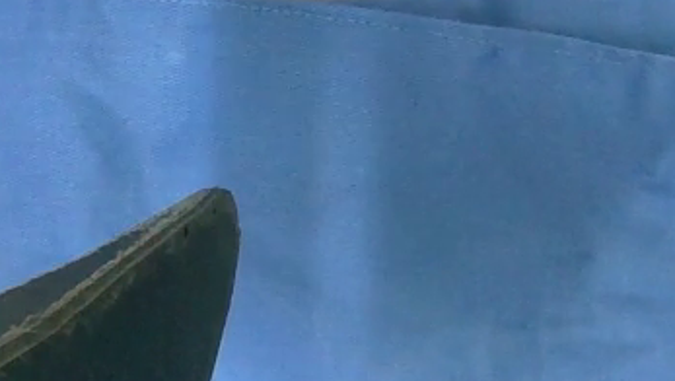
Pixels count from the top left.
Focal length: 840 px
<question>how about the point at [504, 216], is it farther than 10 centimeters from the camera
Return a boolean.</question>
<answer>True</answer>
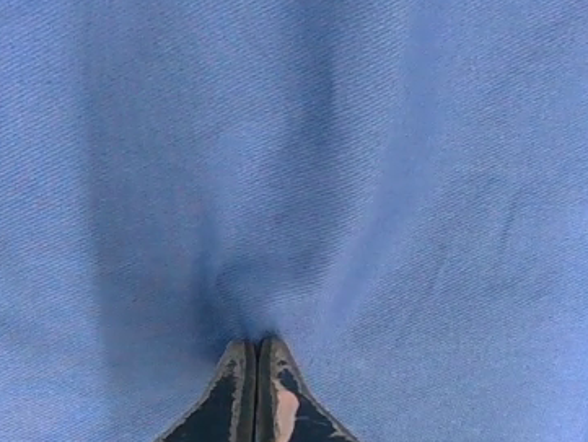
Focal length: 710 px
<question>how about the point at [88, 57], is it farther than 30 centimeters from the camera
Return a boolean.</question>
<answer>False</answer>
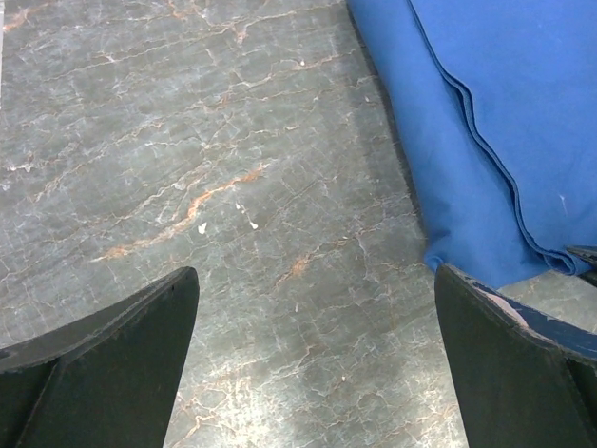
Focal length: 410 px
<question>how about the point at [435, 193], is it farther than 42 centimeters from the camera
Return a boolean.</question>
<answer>False</answer>
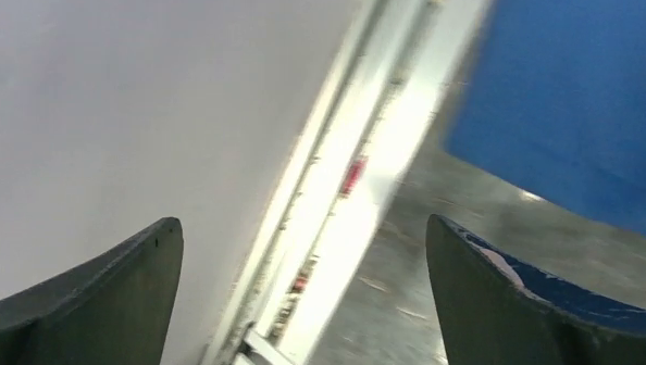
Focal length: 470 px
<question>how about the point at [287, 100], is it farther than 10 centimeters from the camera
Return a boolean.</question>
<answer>True</answer>
